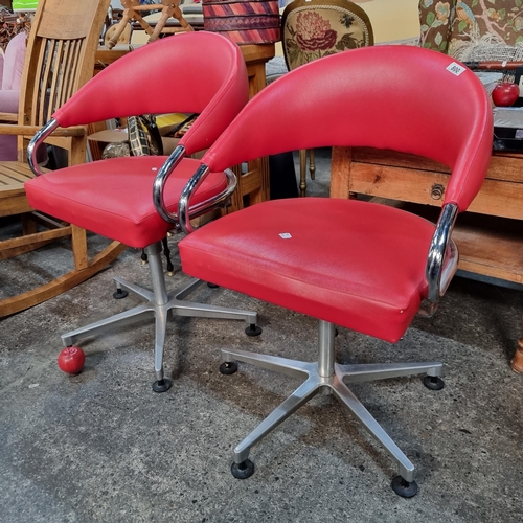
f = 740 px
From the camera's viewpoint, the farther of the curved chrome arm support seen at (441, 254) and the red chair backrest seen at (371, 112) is the red chair backrest.
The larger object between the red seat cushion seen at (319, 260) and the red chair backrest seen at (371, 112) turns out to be the red chair backrest.
